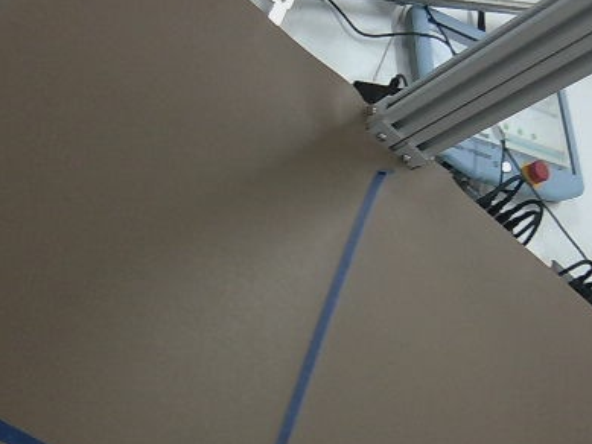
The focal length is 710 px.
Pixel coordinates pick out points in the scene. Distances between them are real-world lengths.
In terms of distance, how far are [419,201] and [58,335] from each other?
35.9 cm

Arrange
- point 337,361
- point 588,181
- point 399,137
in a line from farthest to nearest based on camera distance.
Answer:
point 588,181
point 399,137
point 337,361

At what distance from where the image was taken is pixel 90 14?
1.698 feet

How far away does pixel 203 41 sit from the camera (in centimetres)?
57.1

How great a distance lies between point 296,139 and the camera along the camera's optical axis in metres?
0.597

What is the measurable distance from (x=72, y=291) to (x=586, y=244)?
2.589ft

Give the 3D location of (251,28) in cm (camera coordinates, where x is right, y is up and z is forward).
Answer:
(-3.7, 16.4, 60.7)

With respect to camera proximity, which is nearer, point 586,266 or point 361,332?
point 361,332

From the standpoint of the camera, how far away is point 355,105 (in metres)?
0.650

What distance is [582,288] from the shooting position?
868 millimetres

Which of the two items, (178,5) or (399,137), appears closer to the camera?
(178,5)

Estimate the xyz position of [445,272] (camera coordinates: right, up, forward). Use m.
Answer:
(0.139, -0.048, 0.654)

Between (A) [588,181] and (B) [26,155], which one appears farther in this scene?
(A) [588,181]

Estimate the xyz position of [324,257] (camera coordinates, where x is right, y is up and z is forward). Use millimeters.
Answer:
(24, -29, 575)

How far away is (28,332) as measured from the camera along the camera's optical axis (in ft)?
1.388

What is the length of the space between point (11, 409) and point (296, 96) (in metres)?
0.340

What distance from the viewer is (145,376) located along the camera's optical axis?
45.5 centimetres

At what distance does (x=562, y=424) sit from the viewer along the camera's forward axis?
2.246 feet

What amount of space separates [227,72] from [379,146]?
0.525ft

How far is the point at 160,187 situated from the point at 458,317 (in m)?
0.303

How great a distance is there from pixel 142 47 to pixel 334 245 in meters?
0.214

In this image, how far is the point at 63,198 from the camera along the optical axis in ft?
1.517

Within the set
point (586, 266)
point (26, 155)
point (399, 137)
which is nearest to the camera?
point (26, 155)
